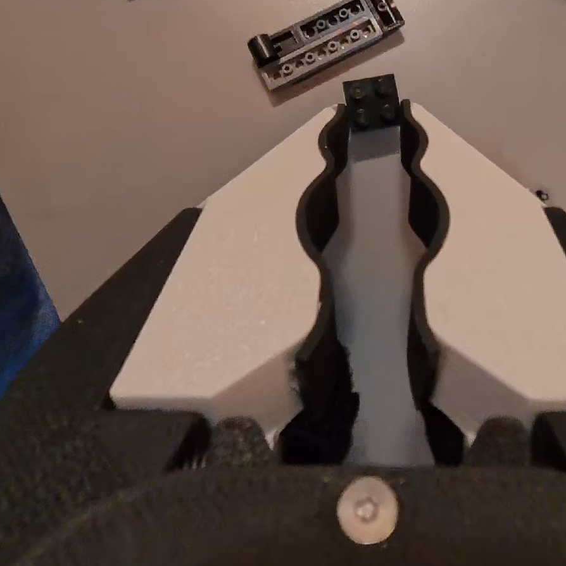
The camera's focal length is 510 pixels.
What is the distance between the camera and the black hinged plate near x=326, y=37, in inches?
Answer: 6 in
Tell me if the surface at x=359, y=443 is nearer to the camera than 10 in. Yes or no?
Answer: Yes
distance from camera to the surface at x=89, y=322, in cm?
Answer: 8 cm
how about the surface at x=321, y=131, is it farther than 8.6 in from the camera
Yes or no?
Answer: No
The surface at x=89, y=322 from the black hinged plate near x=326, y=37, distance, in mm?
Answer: 112 mm
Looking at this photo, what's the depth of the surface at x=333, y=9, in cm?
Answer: 15 cm
